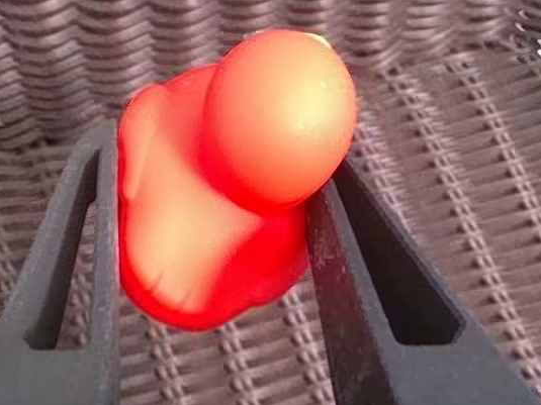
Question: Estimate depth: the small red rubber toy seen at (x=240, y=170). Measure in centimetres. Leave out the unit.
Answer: 9.4

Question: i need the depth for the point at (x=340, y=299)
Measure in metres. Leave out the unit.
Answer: 0.092

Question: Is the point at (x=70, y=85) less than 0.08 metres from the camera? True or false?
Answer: False

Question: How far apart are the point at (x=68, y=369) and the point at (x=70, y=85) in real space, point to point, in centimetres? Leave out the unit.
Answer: 13.6

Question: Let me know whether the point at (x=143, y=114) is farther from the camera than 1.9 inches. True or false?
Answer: True

